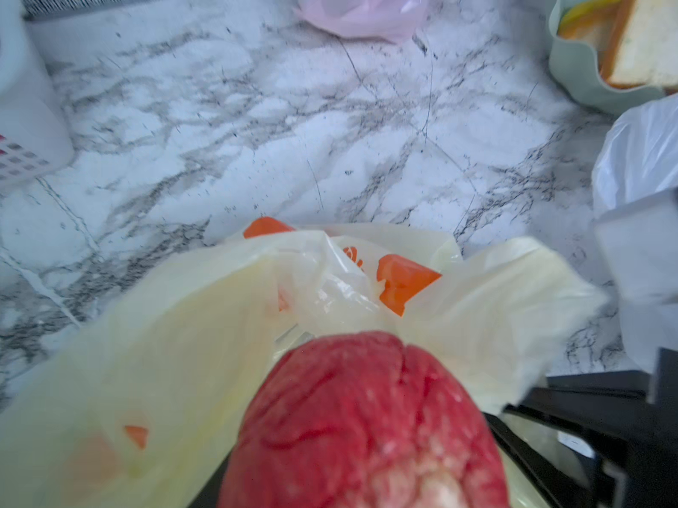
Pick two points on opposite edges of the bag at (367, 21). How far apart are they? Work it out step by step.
Real span ≈ 12.7 cm
Edges: (308, 21), (422, 21)
Span in the image = 422 − 308 = 114 px
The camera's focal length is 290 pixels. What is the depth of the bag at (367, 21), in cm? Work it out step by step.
Distance from the camera = focal length × real span ÷ span in the image = 290 × 12.7 ÷ 114 = 32.3 cm
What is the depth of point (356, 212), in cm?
27.7
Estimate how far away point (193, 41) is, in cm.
32.0
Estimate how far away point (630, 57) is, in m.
0.285
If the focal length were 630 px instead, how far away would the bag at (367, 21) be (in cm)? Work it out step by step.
Distance from the camera = focal length × real span ÷ span in the image = 630 × 12.7 ÷ 114 = 70.2 cm
